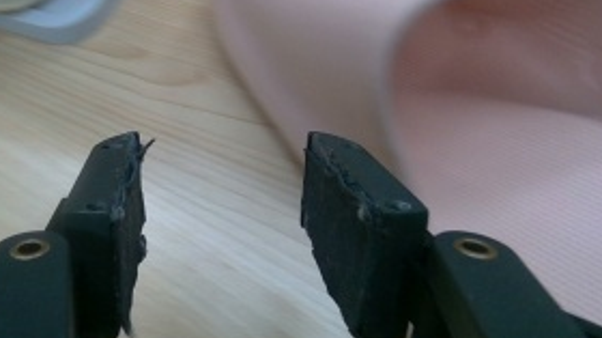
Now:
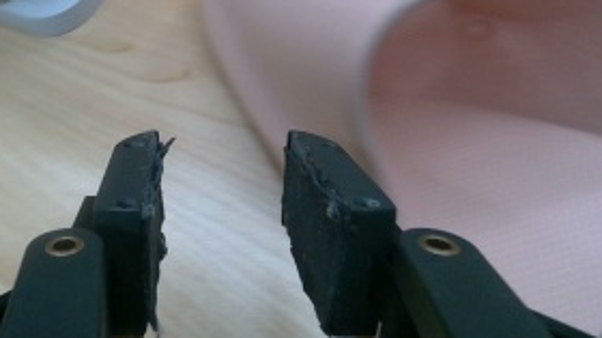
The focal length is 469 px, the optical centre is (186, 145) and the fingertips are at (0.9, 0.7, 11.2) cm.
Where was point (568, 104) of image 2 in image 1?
[561, 91]
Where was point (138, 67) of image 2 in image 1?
[154, 72]
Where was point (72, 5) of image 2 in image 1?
[83, 14]
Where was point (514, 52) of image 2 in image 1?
[510, 46]
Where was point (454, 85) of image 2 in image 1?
[456, 77]
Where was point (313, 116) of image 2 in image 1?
[335, 114]
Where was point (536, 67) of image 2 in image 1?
[530, 59]
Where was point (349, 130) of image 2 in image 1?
[374, 130]
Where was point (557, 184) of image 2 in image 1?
[557, 164]
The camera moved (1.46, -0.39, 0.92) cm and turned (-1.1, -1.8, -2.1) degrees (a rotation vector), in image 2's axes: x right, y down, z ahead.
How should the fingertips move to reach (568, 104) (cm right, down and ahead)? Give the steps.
Match in image 1: (561, 91)
Lens distortion: small
Corrected for the turn = (561, 91) rotated by (1.1, 1.8, 2.1) degrees = (589, 95)
Parallax in x = 589 − 568 = 21 px
Pixels from centre = 589 − 186 = 403 px
Depth = (focal length × move right − pixels from centre × move ahead) / parallax = (469 × 1.46 − 403 × 0.92) / 21 = (684.74 − 370.76) / 21 = 313.98 / 21 = 15.0 cm
Right of the camera ≈ 12.4 cm
Down from the camera ≈ -1.3 cm
Offset = (right, down, depth) − fingertips = (12.4, -1.3, 15.0) − (0.9, 0.7, 11.2) = (11.5, -2.0, 3.8) cm
Is that point where the fingertips would close? no
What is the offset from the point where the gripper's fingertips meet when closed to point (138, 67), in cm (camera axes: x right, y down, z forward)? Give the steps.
Match in image 1: (154, 72)
Lens distortion: small
Corrected for the turn = (154, 72) rotated by (1.1, 1.8, 2.1) degrees = (172, 62)
Parallax in x = 172 − 138 = 34 px
Pixels from centre = 172 − 186 = -14 px
Depth = (focal length × move right − pixels from centre × move ahead) / parallax = (469 × 1.46 − (-14) × 0.92) / 34 = (684.74 − (-12.88)) / 34 = 697.62 / 34 = 20.5 cm
Right of the camera = (x − centre x) × depth / focal length = (138 − 186) × 20.5 / 469 = -2.1 cm
Down from the camera = (y − centre y) × depth / focal length = (67 − 145) × 20.5 / 469 = -3.4 cm
Offset = (right, down, depth) − fingertips = (-2.1, -3.4, 20.5) − (0.9, 0.7, 11.2) = (-3.0, -4.1, 9.3) cm
Is that point where the fingertips would close? no
